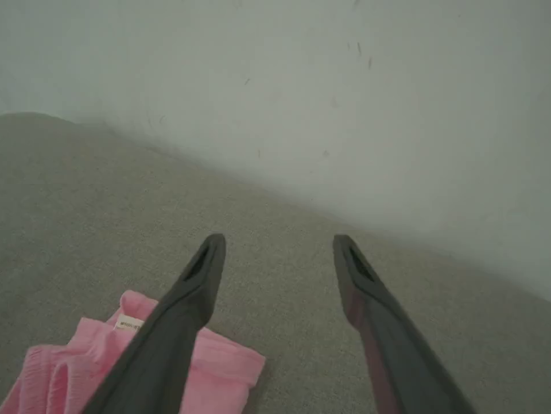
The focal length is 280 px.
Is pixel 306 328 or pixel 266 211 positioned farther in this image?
pixel 266 211

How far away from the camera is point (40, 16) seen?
0.529 metres

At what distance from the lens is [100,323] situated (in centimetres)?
26.3

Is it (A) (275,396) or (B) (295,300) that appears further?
(B) (295,300)

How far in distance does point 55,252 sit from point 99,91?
0.466 meters

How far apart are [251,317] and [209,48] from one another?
1.299 feet

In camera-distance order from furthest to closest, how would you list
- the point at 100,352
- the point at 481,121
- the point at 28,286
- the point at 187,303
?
the point at 481,121 > the point at 28,286 > the point at 100,352 > the point at 187,303

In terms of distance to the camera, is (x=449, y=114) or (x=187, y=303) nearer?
(x=187, y=303)

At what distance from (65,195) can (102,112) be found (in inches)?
15.03

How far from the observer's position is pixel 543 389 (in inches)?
11.15

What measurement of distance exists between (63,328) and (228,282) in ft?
0.537

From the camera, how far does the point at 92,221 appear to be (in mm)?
367

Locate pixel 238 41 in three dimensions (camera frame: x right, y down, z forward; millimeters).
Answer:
(-54, -242, 409)

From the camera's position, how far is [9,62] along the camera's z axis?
0.652m

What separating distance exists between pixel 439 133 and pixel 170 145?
55.3 centimetres

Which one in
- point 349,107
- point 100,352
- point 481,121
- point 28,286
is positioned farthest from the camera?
point 349,107

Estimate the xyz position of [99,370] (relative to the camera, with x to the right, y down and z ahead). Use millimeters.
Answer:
(-145, 135, 230)

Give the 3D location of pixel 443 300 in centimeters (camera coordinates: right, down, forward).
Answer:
(21.3, 11.8, 35.0)

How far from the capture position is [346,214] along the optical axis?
56.6 cm

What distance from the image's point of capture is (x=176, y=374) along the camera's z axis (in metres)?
0.064

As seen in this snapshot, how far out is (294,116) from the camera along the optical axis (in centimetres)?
46.3

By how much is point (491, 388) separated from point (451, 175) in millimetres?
278

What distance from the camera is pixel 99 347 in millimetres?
242
